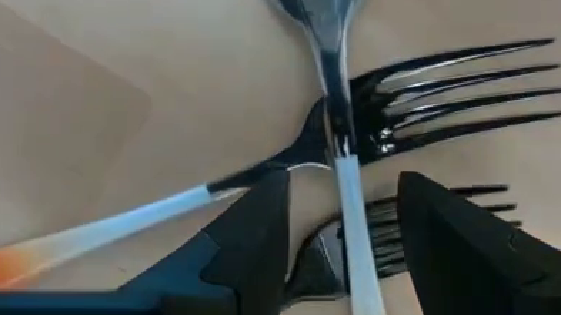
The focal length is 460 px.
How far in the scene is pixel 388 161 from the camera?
114 mm

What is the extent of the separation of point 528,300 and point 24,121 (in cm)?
11.0

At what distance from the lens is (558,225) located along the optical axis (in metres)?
0.12

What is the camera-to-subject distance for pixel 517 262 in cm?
6.5

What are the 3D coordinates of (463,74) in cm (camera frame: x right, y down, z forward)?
(4.3, -2.0, 10.6)

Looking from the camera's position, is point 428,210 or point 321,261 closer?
point 428,210

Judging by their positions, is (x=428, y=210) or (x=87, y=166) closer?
(x=428, y=210)

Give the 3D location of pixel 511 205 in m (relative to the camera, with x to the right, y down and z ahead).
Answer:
(0.060, 0.013, 0.117)

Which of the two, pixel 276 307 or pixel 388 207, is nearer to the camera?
pixel 276 307

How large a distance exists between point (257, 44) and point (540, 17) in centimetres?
6.6

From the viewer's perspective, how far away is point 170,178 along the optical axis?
0.384ft

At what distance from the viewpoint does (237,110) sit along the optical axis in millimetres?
110

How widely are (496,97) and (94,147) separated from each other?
0.319 ft

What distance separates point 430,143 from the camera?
0.367 ft

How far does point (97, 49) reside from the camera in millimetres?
106

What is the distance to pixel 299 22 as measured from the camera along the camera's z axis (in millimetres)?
102

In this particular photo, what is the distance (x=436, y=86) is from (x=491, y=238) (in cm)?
4.6

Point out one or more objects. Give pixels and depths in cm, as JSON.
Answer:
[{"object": "coral-handled fork", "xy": [343, 134], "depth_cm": 10.9}]
